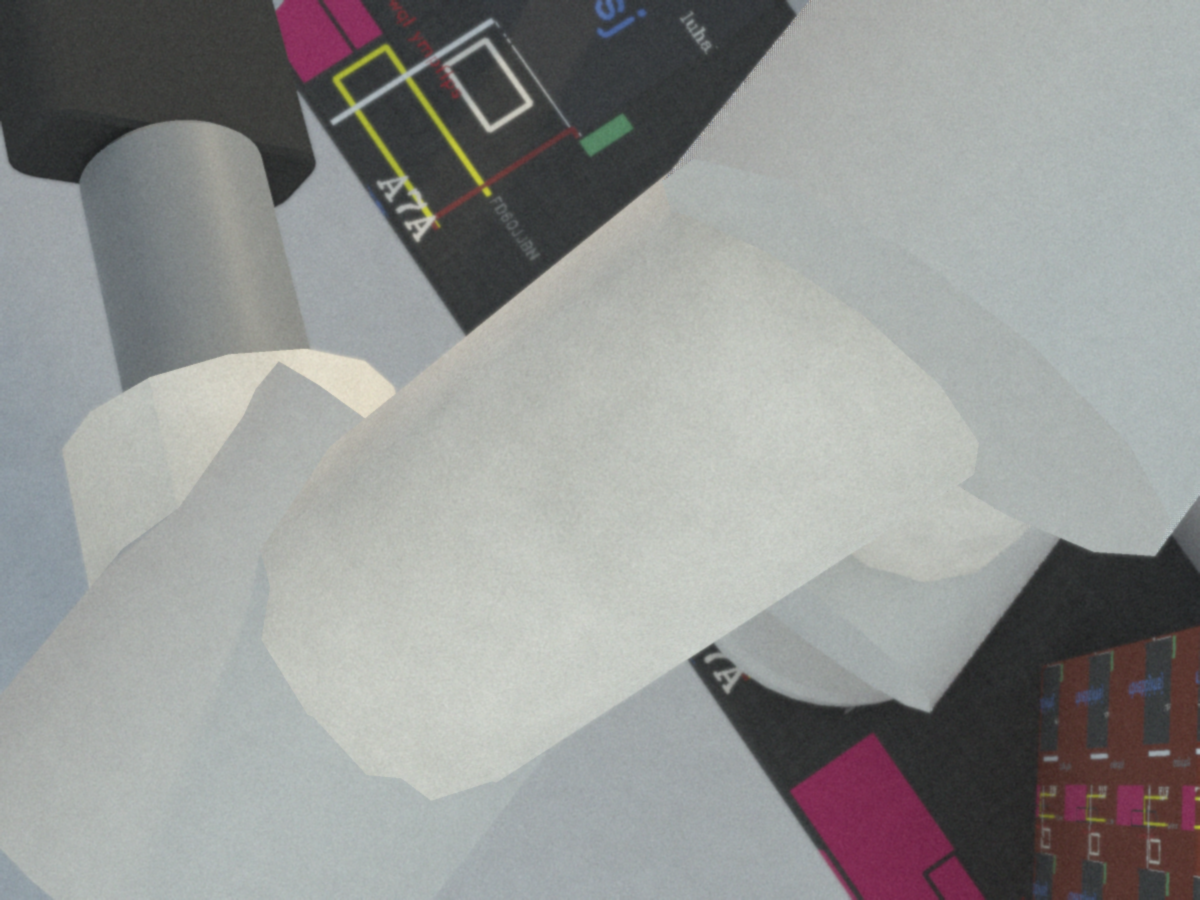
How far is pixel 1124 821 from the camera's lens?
2.262 ft

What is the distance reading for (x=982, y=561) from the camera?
600 millimetres

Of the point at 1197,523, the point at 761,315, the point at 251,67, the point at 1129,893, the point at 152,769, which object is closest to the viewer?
the point at 761,315

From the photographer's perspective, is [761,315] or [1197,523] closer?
[761,315]

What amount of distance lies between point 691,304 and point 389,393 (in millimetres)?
145

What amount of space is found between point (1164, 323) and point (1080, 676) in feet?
1.629

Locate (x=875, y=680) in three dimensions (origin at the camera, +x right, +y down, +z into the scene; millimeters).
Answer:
(96, 81, 682)

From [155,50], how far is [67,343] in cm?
115.6

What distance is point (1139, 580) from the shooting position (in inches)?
33.17

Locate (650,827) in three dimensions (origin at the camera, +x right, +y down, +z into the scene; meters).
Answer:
(0.040, 0.300, 1.551)

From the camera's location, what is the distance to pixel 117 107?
0.486 metres

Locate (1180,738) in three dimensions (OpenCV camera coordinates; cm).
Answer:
(18.8, 9.4, 63.2)

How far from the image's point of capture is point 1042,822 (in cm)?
81.2

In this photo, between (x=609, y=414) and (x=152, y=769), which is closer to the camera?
(x=609, y=414)

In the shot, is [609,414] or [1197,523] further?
[1197,523]

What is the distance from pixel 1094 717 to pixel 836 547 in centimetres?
40.5

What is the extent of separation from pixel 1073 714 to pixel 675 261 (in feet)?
1.571

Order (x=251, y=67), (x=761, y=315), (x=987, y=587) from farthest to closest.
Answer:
(x=987, y=587) > (x=251, y=67) > (x=761, y=315)

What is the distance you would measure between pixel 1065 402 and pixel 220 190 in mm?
253

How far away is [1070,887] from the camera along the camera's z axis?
2.485 ft

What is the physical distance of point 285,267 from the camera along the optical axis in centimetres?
48.9

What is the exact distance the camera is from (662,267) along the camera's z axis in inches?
13.85

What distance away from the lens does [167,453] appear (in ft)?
1.420
